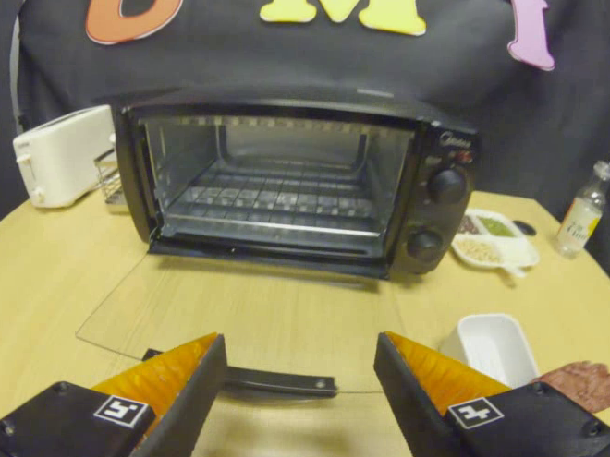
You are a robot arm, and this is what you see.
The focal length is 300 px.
**how far away is the oven at (298, 182) from the camera in this shot
Give it in centimeters.**
I'd estimate 42.6 cm.

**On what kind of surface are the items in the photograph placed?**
A light wooden-coloured tabletop

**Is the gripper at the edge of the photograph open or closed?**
The gripper is open, with its two fingers spread apart.

**Which has the larger depth value, the surface at (425, 91) or the surface at (99, 304)?**
The surface at (425, 91), it's more distant.

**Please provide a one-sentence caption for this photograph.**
A black toaster oven with a glass door stands among kitchen items, viewed from above a robotic gripper.

